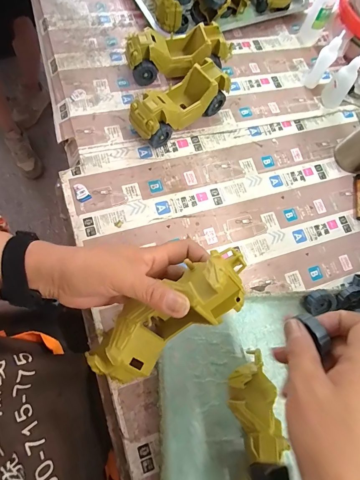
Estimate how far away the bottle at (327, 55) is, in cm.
48.3
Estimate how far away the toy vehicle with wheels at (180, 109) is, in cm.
42.9
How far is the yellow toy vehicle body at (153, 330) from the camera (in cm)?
27.0
